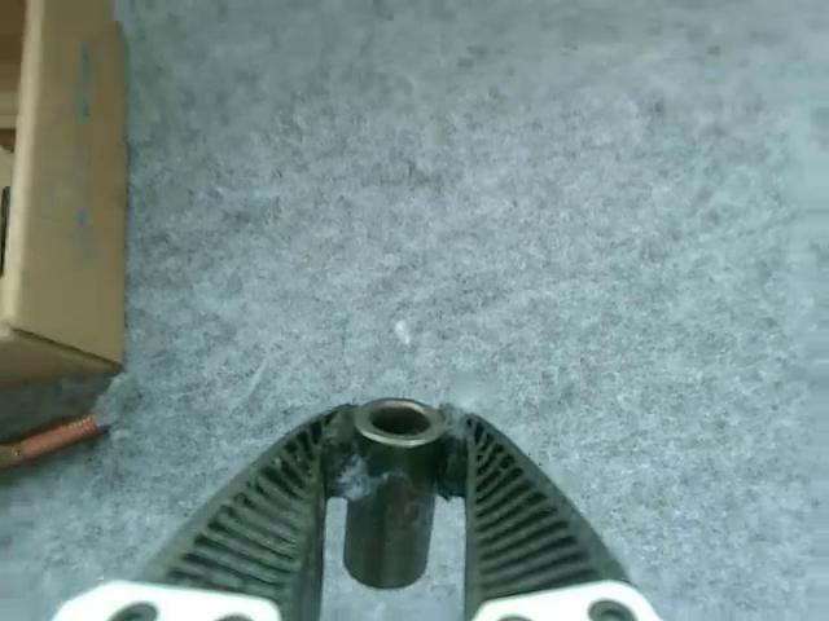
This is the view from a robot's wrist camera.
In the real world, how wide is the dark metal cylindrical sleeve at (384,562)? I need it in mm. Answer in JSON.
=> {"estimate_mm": 15}
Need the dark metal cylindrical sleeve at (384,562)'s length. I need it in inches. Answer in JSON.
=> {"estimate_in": 1.5}
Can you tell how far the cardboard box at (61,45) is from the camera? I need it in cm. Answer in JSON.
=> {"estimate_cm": 20.5}
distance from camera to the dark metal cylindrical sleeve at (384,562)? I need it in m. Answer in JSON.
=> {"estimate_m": 0.117}
